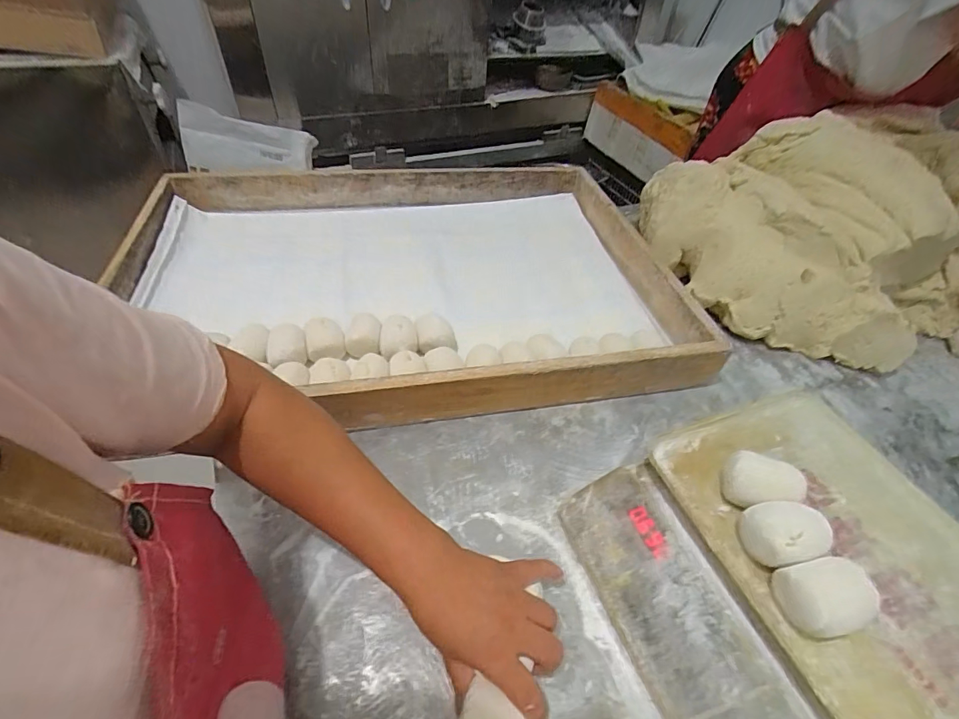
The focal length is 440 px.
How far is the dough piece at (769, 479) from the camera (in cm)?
38.4
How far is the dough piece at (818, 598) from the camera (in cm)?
32.2
